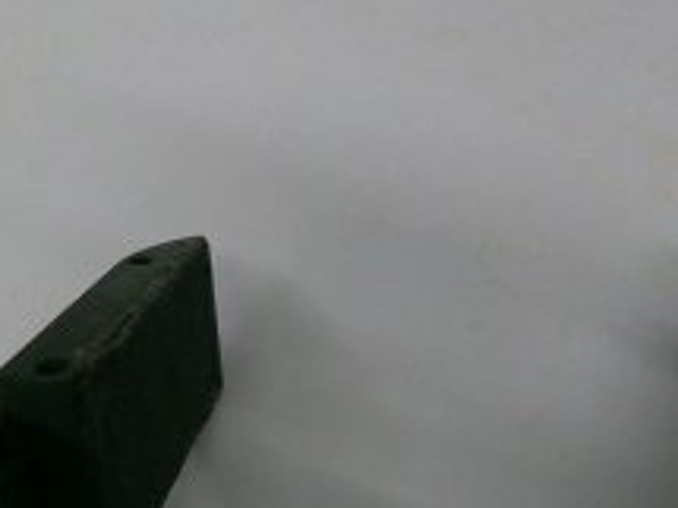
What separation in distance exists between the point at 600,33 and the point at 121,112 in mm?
96

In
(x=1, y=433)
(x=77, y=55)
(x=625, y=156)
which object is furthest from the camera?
(x=77, y=55)

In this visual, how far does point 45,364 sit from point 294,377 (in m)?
0.048

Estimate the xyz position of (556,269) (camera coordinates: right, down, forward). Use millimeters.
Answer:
(37, 3, 113)

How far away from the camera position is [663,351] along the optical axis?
0.104 metres

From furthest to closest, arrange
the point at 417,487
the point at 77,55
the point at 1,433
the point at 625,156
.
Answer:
1. the point at 77,55
2. the point at 625,156
3. the point at 417,487
4. the point at 1,433

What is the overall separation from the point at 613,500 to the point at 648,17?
98 mm

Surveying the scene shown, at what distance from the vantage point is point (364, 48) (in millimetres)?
139

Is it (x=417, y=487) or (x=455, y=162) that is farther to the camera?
(x=455, y=162)

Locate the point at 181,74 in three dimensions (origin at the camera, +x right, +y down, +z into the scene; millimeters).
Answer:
(-30, -35, 139)

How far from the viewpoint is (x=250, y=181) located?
126 mm

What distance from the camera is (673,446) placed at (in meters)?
0.098

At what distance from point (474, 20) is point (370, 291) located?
0.213ft

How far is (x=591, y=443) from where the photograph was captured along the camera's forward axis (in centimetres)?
9.9

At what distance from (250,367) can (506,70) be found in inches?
2.96

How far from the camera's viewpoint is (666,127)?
12.4cm

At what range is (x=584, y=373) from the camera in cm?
10.4

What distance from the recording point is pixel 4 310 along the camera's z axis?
11.8 centimetres

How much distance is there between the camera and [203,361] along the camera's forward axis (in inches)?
3.55

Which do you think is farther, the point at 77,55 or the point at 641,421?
the point at 77,55

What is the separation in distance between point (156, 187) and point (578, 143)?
7.8 centimetres

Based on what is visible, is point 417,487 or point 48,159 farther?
point 48,159

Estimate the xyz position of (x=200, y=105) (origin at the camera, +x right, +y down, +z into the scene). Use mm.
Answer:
(-26, -28, 135)
